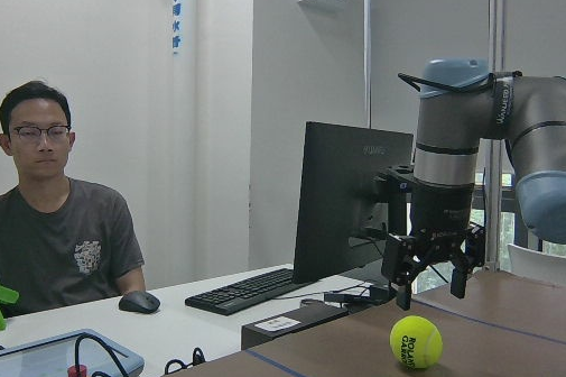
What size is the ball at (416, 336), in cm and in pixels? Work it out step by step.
True span ≈ 6.8 cm
Endpoints: (416, 315), (416, 368)
Apparent span = 368 − 315 = 53 px
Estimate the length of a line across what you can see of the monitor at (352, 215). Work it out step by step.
True span ≈ 31.7 cm
Endpoints: (348, 271), (360, 128)
Apparent span = √((360 − 348)² + (271 − 128)²) = 144 px
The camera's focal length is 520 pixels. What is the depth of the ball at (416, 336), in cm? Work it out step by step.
Depth = focal length × true span ÷ apparent span = 520 × 6.8 ÷ 53 = 66.7 cm
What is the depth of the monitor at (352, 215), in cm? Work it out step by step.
Depth = focal length × true span ÷ apparent span = 520 × 31.7 ÷ 144 = 114.5 cm
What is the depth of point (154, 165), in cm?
263.9
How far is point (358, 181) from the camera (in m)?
1.145
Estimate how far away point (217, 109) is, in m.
2.474
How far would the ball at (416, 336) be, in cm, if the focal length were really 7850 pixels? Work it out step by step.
Depth = focal length × true span ÷ apparent span = 7850 × 6.8 ÷ 53 = 1007.2 cm
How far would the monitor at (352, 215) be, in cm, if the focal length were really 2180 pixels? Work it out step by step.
Depth = focal length × true span ÷ apparent span = 2180 × 31.7 ÷ 144 = 479.9 cm
